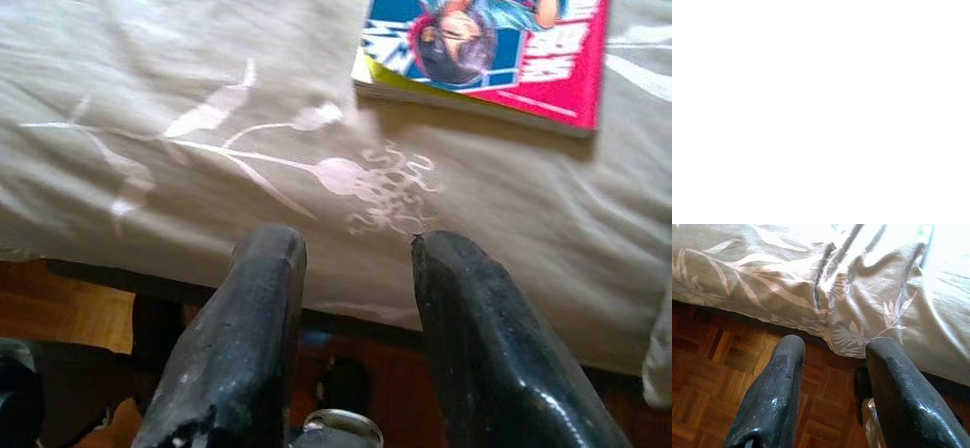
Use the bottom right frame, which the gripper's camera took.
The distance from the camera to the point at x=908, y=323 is 284 mm.
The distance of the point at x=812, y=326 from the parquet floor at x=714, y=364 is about 600 mm.
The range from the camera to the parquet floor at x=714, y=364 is 769 mm.
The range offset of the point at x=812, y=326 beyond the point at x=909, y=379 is 302 mm.
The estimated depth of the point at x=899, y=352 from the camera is 78 mm.
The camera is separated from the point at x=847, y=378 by 700 mm.
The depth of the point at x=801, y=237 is 303 mm.
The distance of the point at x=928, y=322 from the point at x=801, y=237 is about 239 mm.
